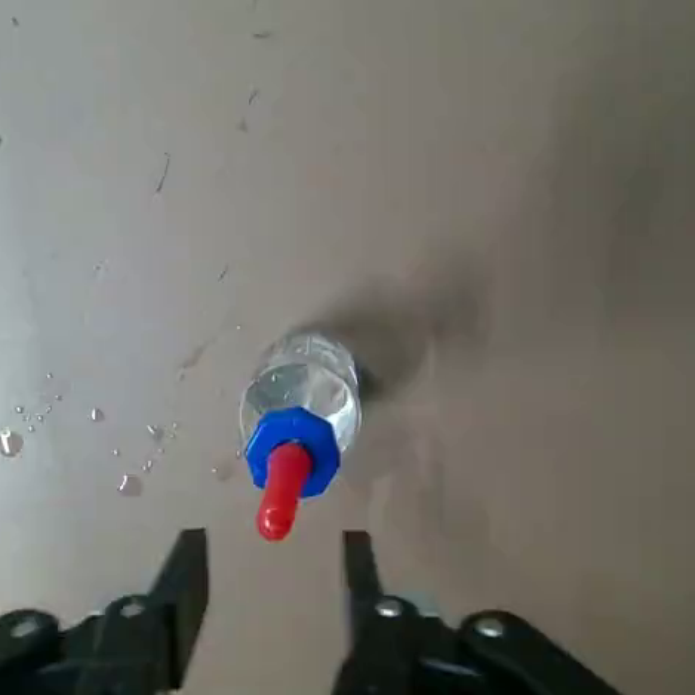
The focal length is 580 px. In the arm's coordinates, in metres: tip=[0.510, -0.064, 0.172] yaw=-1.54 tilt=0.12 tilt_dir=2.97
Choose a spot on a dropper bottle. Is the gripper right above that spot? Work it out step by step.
Dropper bottle: at (300, 415)
Where the gripper would land: (284, 503)
Error right in the image ≈ 0.004 m
Error up in the image ≈ 0.018 m
Image right, in the arm's axes = (cos(yaw), sin(yaw)) = (cos(-1.54), sin(-1.54)) = (0.031, -1.000)
Image up, in the arm's axes = (-sin(yaw), cos(yaw)) = (1.000, 0.031)
Move = error right × image right + error up × image up = 0.004 × (0.031, -1.000) + 0.018 × (1.000, 0.031) = (0.018, -0.003) m
New position = tip + move = (0.510, -0.064) + (0.018, -0.003) = (0.528, -0.067) m
Length of the move = √(0.018² + (-0.003)²) = 0.018 m
Lined up (within 0.02 m)? 0.018 < 0.02, so yes
